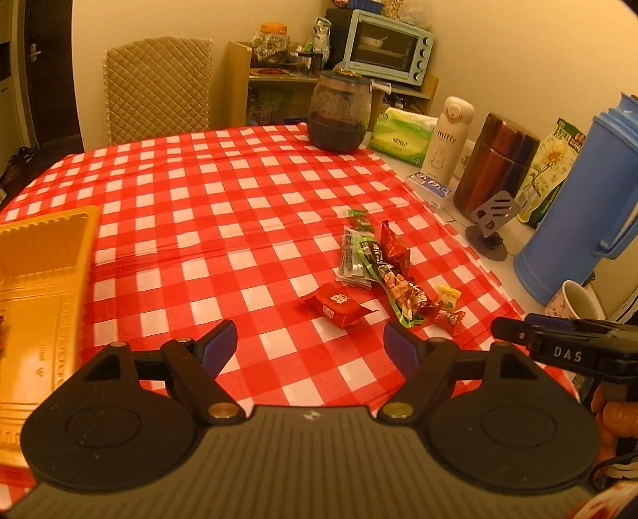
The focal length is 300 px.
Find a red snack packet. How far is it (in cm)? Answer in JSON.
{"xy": [329, 300], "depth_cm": 28.9}
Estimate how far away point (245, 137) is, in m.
0.596
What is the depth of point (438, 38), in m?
1.060
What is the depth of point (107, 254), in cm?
30.8
